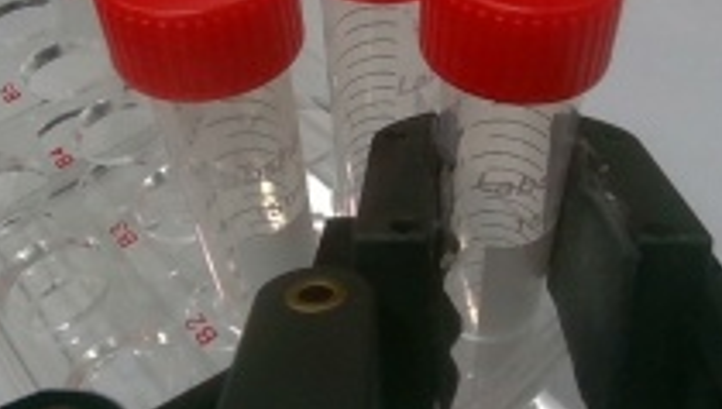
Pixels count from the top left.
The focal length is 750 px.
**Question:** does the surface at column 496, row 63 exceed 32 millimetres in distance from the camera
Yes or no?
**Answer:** Yes

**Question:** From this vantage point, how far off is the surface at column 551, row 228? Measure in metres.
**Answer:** 0.083 metres.

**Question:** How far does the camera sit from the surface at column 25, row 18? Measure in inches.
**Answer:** It's roughly 6.7 inches from the lens.

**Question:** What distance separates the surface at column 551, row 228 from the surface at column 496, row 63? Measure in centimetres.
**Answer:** Around 2.9 centimetres.

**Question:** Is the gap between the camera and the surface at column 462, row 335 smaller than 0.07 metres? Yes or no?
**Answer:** No

